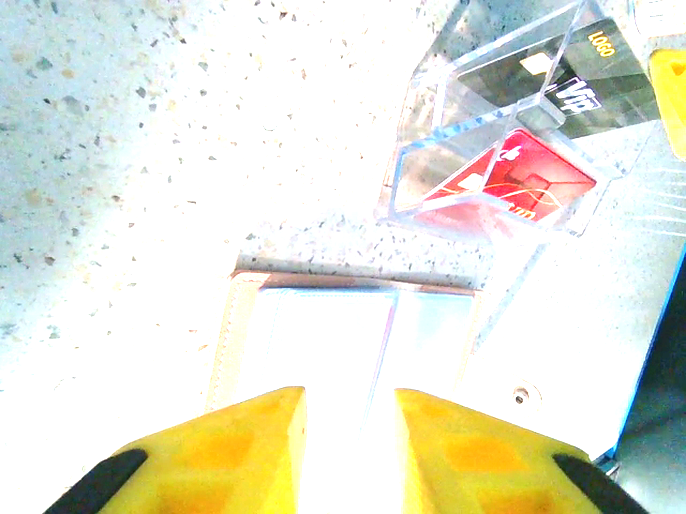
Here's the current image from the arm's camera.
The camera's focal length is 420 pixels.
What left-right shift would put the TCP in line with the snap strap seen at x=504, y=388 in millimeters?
Right: 91 mm
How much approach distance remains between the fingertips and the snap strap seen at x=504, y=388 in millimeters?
116 mm
